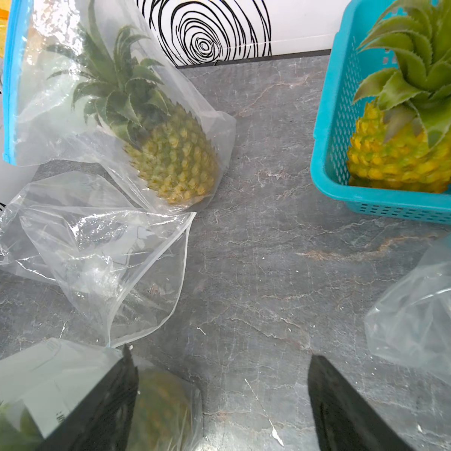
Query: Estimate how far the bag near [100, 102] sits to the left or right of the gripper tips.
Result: 11.8 cm left.
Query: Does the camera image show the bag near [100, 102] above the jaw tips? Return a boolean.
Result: True.
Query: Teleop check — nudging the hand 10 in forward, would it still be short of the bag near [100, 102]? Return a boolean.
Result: False
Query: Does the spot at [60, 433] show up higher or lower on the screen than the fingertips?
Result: Lower.
